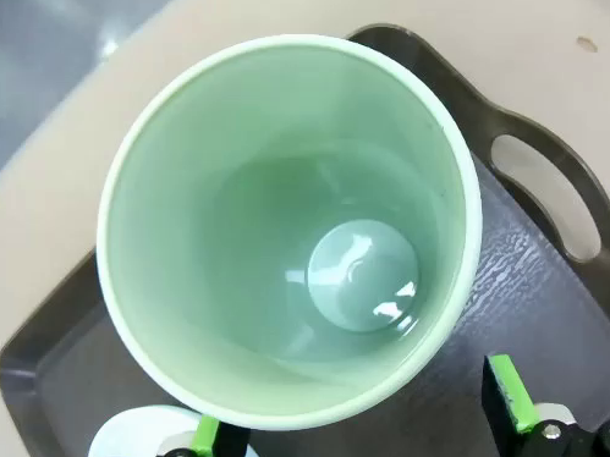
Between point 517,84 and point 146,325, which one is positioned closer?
point 146,325

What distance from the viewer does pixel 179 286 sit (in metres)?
0.111

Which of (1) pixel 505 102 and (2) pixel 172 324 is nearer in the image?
(2) pixel 172 324

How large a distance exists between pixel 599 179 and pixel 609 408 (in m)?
0.141

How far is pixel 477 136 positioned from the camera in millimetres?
242

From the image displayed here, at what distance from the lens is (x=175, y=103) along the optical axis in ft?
0.303

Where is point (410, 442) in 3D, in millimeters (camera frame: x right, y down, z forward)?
(55, 116, 216)

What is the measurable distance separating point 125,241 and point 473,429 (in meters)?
0.207

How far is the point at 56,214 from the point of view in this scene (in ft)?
0.893

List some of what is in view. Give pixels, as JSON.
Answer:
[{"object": "light green cup", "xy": [291, 233]}]

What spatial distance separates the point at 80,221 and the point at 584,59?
358mm

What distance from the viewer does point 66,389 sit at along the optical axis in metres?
0.250

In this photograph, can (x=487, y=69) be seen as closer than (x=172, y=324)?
No

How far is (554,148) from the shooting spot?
0.232 meters

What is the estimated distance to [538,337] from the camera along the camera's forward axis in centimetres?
21.8

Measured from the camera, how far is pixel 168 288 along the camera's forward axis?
0.105m

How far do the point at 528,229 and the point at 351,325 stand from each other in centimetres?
11.7

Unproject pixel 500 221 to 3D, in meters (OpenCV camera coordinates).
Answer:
(0.109, -0.003, 0.231)
